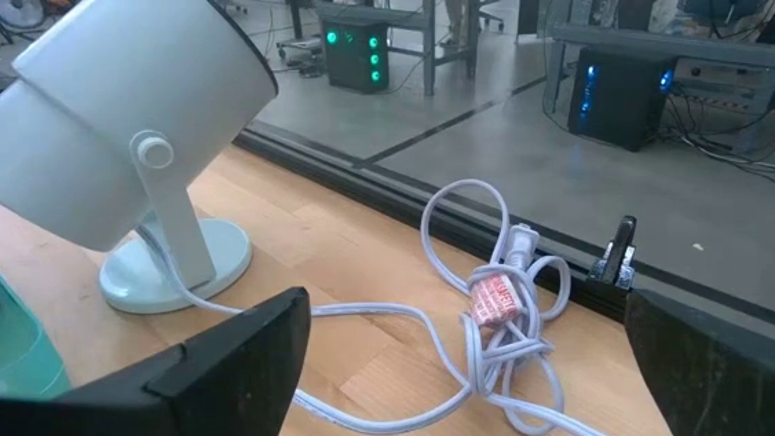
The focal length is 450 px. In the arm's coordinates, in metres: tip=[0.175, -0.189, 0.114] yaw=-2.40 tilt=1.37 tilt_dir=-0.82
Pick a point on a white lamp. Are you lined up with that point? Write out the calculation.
White lamp: pixel (145, 83)
Going straight down, the gripper lands: below the picture
Offset right in the picture ≈ -0.163 m
Offset up in the picture ≈ 0.166 m
Picture right, in the arm's axes = (cos(yaw), sin(yaw)) = (cos(-2.40), sin(-2.40)) = (-0.737, -0.675)
Picture up, in the arm's axes = (-sin(yaw), cos(yaw)) = (0.675, -0.737)
Move = offset right × picture right + offset up × picture up = -0.163 × (-0.737, -0.675) + 0.166 × (0.675, -0.737) = (0.232, -0.012) m
New position = tip + move = (0.175, -0.189) + (0.232, -0.012) = (0.407, -0.201) m
Length of the move = √(0.232² + (-0.012)²) = 0.232 m
Lined up (within 0.02 m)? 0.232 ≥ 0.02, so no
